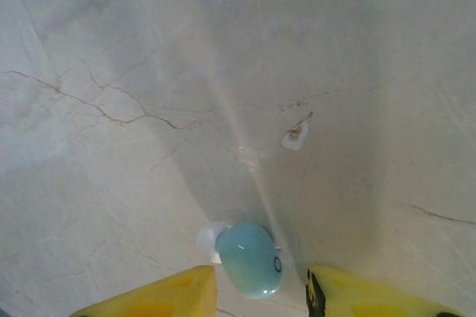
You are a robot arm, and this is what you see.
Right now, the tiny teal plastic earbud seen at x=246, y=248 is 12 mm from the gripper tips.
